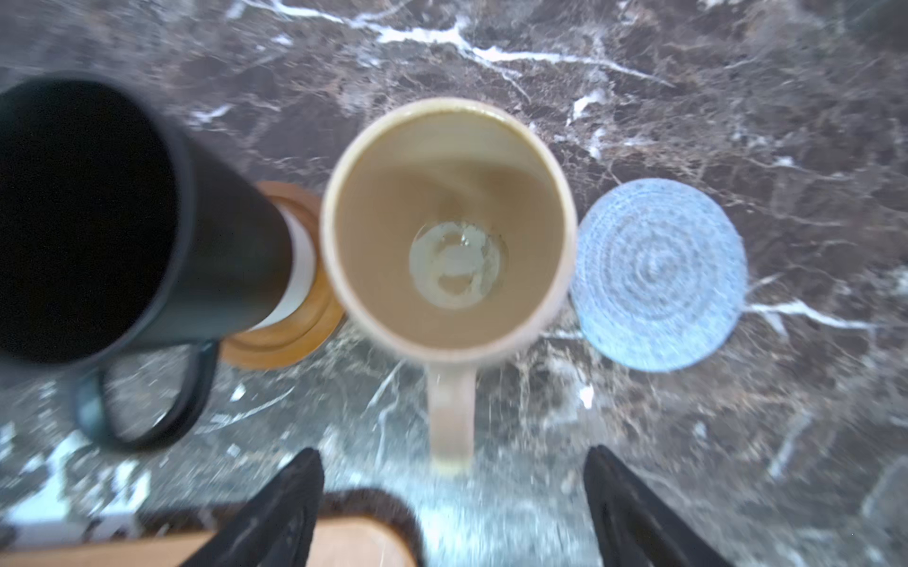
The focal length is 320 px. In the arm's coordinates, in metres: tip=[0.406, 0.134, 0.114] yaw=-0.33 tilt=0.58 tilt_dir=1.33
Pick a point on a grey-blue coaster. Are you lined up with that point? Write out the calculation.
Grey-blue coaster: pixel (660, 278)
Spot straight below the gripper: (450, 440)
Error right in the image ≈ 0.122 m
Error up in the image ≈ 0.063 m
Image right, in the arm's axes = (cos(yaw), sin(yaw)) = (cos(-0.33), sin(-0.33)) = (0.946, -0.324)
Image up, in the arm's axes = (-sin(yaw), cos(yaw)) = (0.324, 0.946)
Move = error right × image right + error up × image up = 0.122 × (0.946, -0.324) + 0.063 × (0.324, 0.946) = (0.136, 0.020) m
New position = tip + move = (0.406, 0.134) + (0.136, 0.020) = (0.542, 0.154) m
Distance to move = √(0.136² + 0.020²) = 0.137 m
Lined up (within 0.02 m)? 0.137 ≥ 0.02, so no
